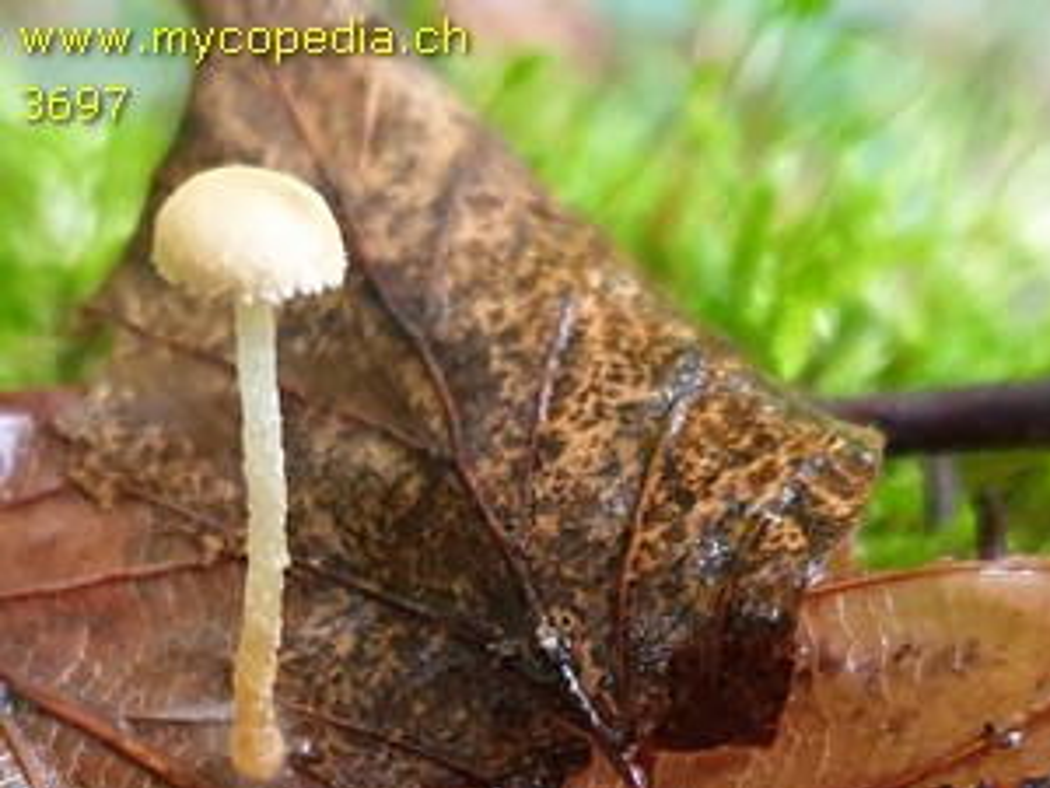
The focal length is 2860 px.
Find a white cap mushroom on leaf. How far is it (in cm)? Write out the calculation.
Location: (257, 278)
Edges: (236, 166), (264, 775)
Span in the image = √((264 − 236)² + (775 − 166)²) = 610 px
Actual span ≈ 2.2 cm
Depth = focal length × actual span ÷ span in the image = 2860 × 2.2 ÷ 610 = 10.3 cm
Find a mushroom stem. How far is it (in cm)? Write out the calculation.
Location: (260, 548)
Edges: (260, 302), (260, 779)
Span in the image = 779 − 302 = 477 px
Actual span ≈ 1.8 cm
Depth = focal length × actual span ÷ span in the image = 2860 × 1.8 ÷ 477 = 10.8 cm
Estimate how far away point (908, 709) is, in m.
0.11
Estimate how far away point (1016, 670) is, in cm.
11.0
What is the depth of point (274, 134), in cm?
12.4
